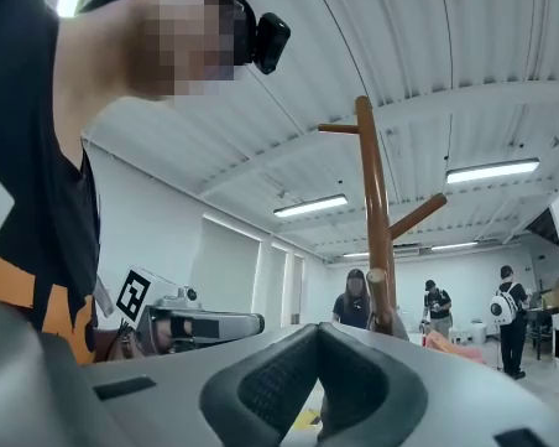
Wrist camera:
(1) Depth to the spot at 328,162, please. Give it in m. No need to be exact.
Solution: about 2.2 m
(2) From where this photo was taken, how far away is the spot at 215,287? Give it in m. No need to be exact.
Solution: about 3.3 m
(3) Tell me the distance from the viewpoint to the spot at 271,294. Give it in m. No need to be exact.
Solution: about 4.0 m
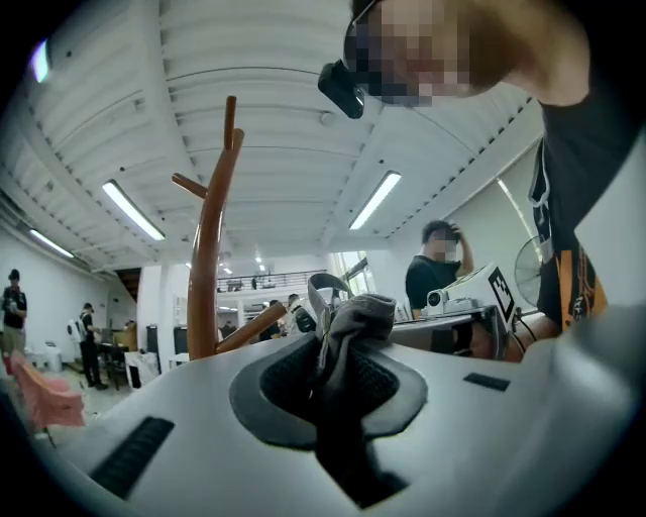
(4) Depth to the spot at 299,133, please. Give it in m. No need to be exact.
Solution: about 1.3 m
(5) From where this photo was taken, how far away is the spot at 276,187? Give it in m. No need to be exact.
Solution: about 1.9 m
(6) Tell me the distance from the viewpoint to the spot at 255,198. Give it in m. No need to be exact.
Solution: about 2.1 m
